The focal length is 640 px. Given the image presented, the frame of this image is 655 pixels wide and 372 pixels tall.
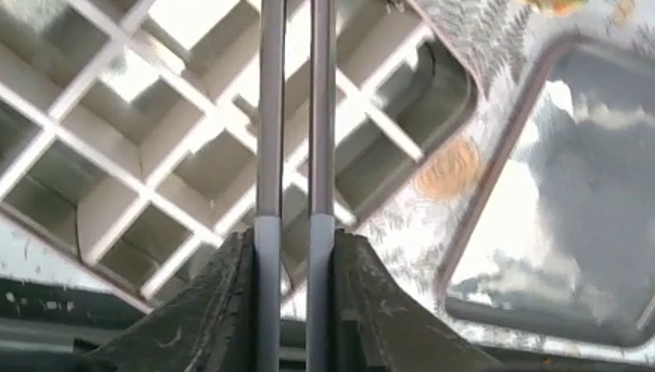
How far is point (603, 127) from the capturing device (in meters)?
0.39

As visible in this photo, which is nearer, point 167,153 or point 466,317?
point 167,153

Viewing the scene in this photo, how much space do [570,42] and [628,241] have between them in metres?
0.15

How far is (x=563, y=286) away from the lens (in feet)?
1.44

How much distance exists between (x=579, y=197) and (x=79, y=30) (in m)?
0.31

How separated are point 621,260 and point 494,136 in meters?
0.15

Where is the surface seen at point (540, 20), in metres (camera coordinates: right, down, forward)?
(0.116, -0.091, 0.351)

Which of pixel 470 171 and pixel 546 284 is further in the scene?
pixel 546 284

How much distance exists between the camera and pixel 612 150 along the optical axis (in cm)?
40.0

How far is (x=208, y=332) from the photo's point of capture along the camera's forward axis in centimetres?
8.7

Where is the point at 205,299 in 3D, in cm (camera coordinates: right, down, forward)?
(-1.9, 1.8, 10.0)

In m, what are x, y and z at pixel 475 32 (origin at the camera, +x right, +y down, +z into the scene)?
(0.079, -0.082, 0.343)

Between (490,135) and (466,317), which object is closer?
(490,135)

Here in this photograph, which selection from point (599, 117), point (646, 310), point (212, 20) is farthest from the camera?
point (646, 310)

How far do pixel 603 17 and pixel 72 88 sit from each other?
0.28 m

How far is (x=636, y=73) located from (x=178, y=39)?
0.27 metres

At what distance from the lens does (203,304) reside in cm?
9.8

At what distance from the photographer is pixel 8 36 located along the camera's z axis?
0.28 meters

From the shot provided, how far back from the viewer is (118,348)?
81 millimetres

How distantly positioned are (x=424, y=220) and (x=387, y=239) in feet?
0.08

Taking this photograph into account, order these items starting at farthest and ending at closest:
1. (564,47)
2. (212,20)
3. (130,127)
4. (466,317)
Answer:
(466,317) > (564,47) > (130,127) > (212,20)

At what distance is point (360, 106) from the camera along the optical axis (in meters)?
0.29

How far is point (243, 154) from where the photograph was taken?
11.70 inches
